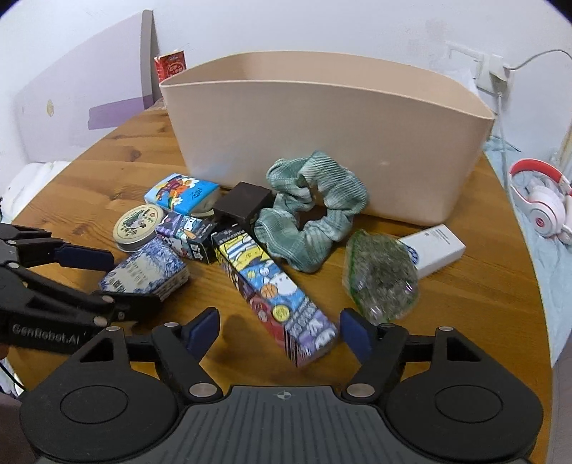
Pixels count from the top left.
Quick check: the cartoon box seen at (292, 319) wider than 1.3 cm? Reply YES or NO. YES
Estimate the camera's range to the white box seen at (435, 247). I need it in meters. 0.185 m
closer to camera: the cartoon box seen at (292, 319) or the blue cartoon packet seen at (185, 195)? the cartoon box
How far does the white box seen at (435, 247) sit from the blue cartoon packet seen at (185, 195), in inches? 8.5 in
